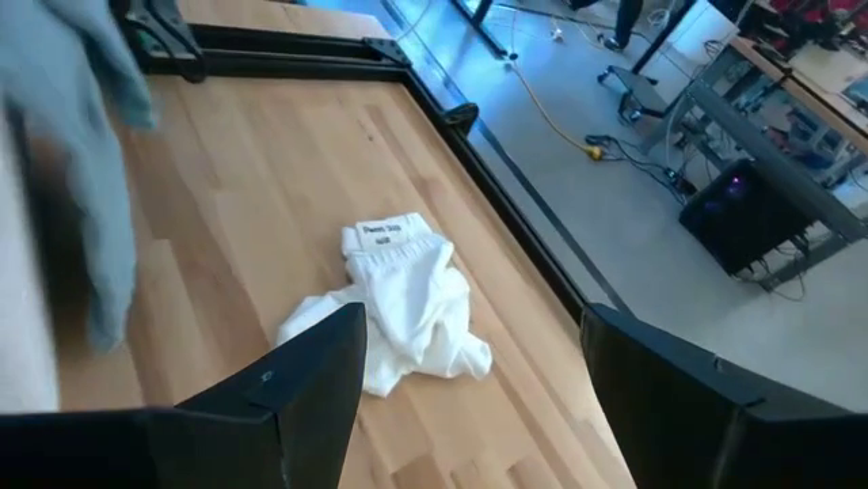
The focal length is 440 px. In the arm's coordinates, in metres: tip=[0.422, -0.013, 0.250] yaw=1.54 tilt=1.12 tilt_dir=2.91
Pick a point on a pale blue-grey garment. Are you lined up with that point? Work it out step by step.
Pale blue-grey garment: pixel (61, 41)
Going straight down, the gripper lands: below the picture
Error right in the picture ≈ -0.181 m
Error up in the picture ≈ 0.155 m
Picture right, in the arm's axes = (cos(yaw), sin(yaw)) = (cos(1.54), sin(1.54)) = (0.031, 1.000)
Picture up, in the arm's axes = (-sin(yaw), cos(yaw)) = (-1.000, 0.031)
Move = error right × picture right + error up × picture up = -0.181 × (0.031, 1.000) + 0.155 × (-1.000, 0.031) = (-0.161, -0.176) m
Goal = tip + move = (0.422, -0.013) + (-0.161, -0.176) = (0.261, -0.189) m
Distance to move = √((-0.161)² + (-0.176)²) = 0.239 m
Lined up (within 0.02 m)? 0.239 ≥ 0.02, so no
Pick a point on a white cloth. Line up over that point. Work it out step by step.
White cloth: pixel (411, 290)
Going straight down, the gripper lands: below the picture
Error right in the picture ≈ 0.053 m
Error up in the picture ≈ 0.180 m
Picture right, in the arm's axes = (cos(yaw), sin(yaw)) = (cos(1.54), sin(1.54)) = (0.031, 1.000)
Picture up, in the arm's axes = (-sin(yaw), cos(yaw)) = (-1.000, 0.031)
Move = error right × picture right + error up × picture up = 0.053 × (0.031, 1.000) + 0.180 × (-1.000, 0.031) = (-0.178, 0.059) m
Goal = tip + move = (0.422, -0.013) + (-0.178, 0.059) = (0.244, 0.046) m
Distance to move = √((-0.178)² + 0.059²) = 0.188 m
Lined up already (within 0.02 m)? 0.188 ≥ 0.02, so no
